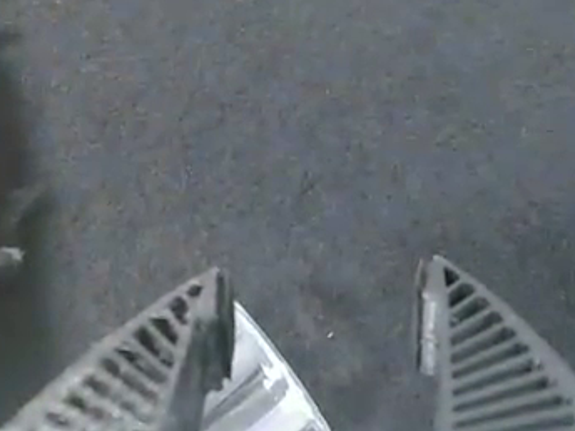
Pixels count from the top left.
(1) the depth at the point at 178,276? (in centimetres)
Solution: 21.5cm
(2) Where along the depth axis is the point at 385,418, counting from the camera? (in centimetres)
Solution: 19.3cm
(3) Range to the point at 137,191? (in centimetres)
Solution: 22.8cm
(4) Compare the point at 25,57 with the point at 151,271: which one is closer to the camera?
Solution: the point at 151,271
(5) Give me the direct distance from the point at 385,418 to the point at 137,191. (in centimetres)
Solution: 9.7cm
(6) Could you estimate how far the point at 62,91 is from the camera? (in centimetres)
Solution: 24.7cm
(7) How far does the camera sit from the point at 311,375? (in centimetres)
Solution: 19.9cm
